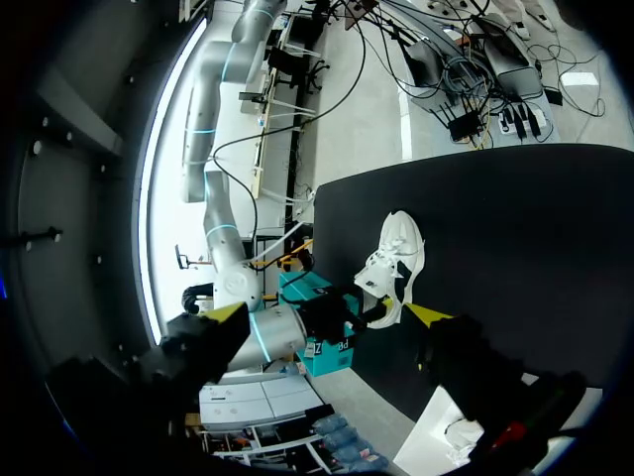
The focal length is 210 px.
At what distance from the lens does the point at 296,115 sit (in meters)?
3.33

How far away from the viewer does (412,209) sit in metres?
0.47

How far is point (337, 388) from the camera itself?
2133mm

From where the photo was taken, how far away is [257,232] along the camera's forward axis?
10.721 feet

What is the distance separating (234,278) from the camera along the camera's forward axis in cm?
36.0

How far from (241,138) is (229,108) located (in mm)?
632

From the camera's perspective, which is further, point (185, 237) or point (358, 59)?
point (185, 237)

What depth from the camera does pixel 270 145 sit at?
3293 mm

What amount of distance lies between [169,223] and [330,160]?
252.4 cm

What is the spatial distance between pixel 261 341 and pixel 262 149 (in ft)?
9.30

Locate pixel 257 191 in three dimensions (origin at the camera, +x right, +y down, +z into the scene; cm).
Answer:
(-91.2, -58.1, 280.5)

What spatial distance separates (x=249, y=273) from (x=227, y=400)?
3193 mm

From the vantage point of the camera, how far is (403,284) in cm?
43.7

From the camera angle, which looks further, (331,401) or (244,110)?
(244,110)

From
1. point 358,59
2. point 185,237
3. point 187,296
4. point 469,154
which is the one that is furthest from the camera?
point 185,237

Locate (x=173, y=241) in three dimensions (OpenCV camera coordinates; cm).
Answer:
(-226.1, 12.7, 260.4)

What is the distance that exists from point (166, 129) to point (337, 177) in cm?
280.9

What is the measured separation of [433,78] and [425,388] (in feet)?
4.23

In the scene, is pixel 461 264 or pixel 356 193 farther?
pixel 356 193

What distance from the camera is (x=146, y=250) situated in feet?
7.40

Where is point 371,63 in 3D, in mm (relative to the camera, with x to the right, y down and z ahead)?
(533, -1799, 1631)

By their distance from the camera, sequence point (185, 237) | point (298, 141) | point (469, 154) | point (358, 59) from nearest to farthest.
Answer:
1. point (469, 154)
2. point (358, 59)
3. point (185, 237)
4. point (298, 141)

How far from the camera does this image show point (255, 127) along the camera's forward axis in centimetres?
310.6
